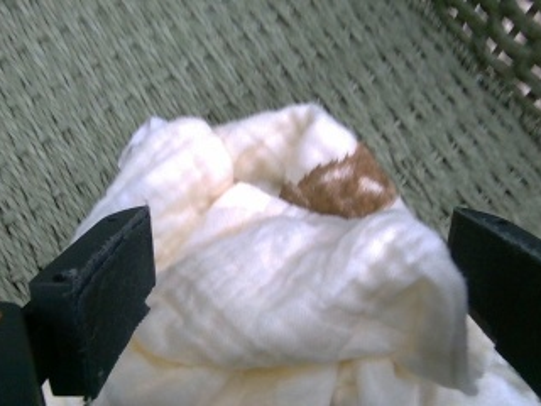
**Looking at this photo, what's the depth of the surface at (340, 29) in centimeters? A rough figure will do.**
Approximately 17 cm.

**Give me the depth of the surface at (163, 119). Give it in centimeters. A rough figure will do.**
Approximately 17 cm.

**Compute the depth of the crumpled cream cloth at pixel (281, 279) in camera coordinates. Give it in centimeters. A rough figure will do.**
Approximately 9 cm.

**Distance of the surface at (313, 159) from the lens in centimeters? A rough figure will do.**
Approximately 13 cm.

